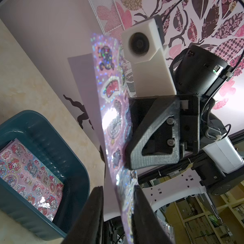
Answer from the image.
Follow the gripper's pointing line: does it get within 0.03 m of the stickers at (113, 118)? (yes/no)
no
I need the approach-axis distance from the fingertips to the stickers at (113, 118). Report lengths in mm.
about 15 mm
